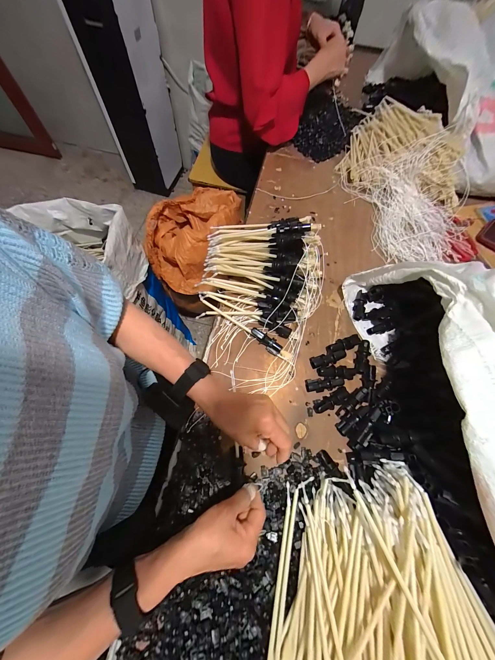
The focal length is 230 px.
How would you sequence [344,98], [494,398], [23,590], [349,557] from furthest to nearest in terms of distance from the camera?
[344,98], [349,557], [494,398], [23,590]

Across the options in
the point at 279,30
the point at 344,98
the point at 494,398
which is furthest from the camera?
the point at 344,98

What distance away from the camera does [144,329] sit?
321mm

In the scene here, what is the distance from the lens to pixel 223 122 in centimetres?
74.4

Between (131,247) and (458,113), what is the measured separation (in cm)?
84.7

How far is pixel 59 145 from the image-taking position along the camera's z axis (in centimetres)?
167.5

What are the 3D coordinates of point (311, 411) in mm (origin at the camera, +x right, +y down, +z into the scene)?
(113, 144, 411)

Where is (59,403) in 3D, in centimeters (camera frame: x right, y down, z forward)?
(-14.3, 5.6, 17.8)

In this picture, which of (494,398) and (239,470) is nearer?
(494,398)

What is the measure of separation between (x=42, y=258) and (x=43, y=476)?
0.169 m

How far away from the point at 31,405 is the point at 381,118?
1006 mm

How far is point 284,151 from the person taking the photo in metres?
0.699

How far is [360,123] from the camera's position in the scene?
714mm

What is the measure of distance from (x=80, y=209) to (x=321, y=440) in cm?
80.8

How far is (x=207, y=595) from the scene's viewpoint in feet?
0.971

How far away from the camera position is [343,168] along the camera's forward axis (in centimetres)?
65.4

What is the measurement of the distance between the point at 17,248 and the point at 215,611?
17.77 inches

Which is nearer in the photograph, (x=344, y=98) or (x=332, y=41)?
(x=332, y=41)

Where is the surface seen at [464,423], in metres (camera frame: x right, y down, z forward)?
(0.236, 0.102, 0.255)

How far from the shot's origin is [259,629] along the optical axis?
29.3 centimetres

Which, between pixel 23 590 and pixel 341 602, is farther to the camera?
pixel 341 602

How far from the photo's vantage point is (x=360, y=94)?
0.844 meters

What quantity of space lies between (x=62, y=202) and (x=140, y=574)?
0.807m
